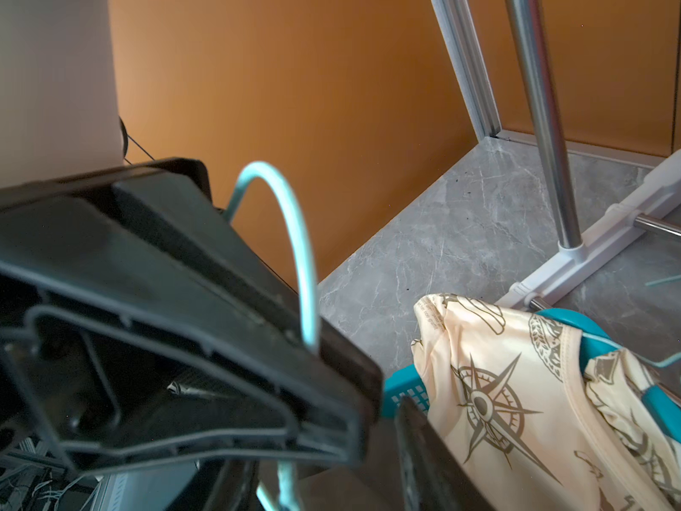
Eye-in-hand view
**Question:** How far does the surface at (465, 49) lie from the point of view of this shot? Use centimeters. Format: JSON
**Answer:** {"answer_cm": 61.1}

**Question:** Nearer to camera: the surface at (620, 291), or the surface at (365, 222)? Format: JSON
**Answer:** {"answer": "surface at (620, 291)"}

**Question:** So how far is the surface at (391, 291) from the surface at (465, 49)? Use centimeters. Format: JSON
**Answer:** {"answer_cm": 50.3}

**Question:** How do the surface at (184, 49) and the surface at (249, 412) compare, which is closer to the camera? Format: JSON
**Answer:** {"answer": "surface at (249, 412)"}

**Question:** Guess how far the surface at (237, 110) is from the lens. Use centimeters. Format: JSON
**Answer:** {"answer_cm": 53.4}

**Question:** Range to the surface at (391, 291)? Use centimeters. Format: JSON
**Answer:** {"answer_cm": 57.8}

